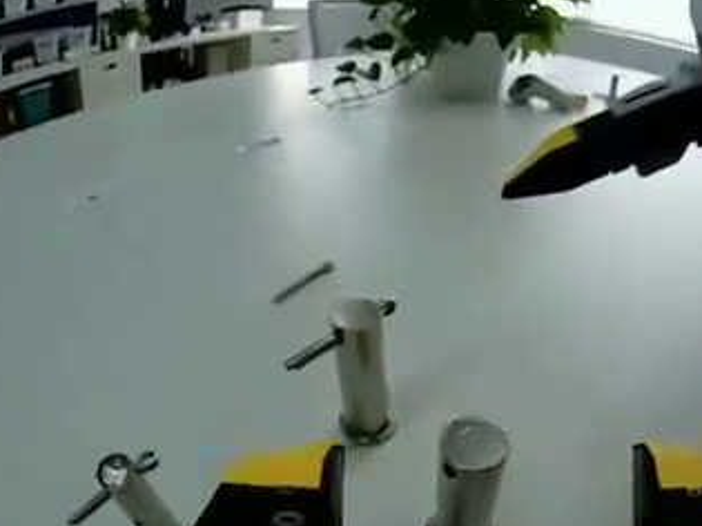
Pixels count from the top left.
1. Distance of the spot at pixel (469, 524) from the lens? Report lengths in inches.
5.3 inches
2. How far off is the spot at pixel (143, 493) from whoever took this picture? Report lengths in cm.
12.3 centimetres
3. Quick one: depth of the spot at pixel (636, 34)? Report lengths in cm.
179.3 centimetres
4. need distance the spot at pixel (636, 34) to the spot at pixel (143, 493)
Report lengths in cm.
248.5 centimetres
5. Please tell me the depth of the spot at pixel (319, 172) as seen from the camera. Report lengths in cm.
48.7 centimetres
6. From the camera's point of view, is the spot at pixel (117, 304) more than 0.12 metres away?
Yep
